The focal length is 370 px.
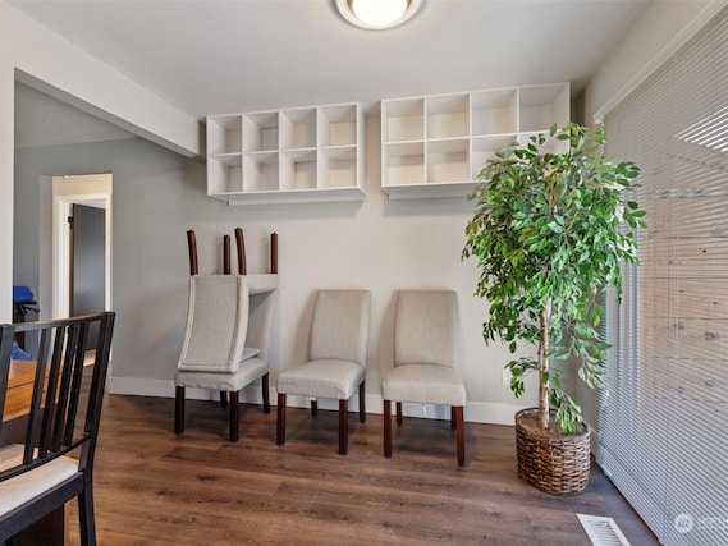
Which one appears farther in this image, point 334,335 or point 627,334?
point 334,335

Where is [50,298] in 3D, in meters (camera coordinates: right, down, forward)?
(-3.58, 0.29, 4.16)

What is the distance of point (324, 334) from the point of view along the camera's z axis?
109 inches

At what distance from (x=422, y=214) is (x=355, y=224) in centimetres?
53

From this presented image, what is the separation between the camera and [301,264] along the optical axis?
3.01m

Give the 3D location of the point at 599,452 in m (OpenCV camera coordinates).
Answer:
(1.36, 1.04, 2.15)

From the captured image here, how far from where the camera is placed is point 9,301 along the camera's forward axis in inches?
65.4

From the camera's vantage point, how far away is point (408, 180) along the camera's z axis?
280 cm

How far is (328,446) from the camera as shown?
233 centimetres

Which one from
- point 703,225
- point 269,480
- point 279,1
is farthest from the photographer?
point 269,480

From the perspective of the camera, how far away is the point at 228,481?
196 cm

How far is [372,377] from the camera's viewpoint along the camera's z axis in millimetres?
2905

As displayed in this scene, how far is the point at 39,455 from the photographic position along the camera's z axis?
1088mm

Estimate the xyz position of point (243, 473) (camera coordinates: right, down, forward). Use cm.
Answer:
(-67, 111, 203)

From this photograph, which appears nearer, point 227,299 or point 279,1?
point 279,1

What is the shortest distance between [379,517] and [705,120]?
2044 mm

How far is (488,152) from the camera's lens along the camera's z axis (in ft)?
8.72

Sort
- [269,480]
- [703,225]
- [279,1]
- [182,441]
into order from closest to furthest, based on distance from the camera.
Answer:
[703,225] → [279,1] → [269,480] → [182,441]

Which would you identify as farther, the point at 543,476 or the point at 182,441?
the point at 182,441

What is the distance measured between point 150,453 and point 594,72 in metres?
3.59

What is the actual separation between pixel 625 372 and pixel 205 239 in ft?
10.1

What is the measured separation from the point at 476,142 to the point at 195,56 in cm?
182

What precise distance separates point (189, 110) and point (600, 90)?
9.16 ft
